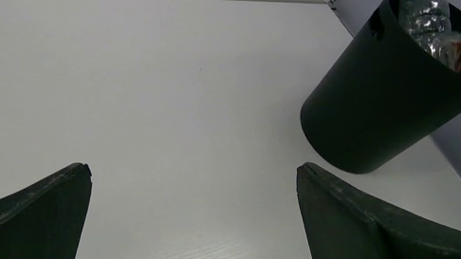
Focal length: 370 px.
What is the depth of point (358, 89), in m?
0.539
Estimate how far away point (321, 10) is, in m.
0.925
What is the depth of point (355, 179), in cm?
62.9
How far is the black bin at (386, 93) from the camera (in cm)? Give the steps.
Physical size: about 18.1 cm
Edges: (361, 29), (430, 133)
Size in the image = sqrt((430 - 361)^2 + (133 - 29)^2) = 125 px
Depth = focal length * physical size / size in the image = 370 * 18.1 / 125 = 53.6 cm
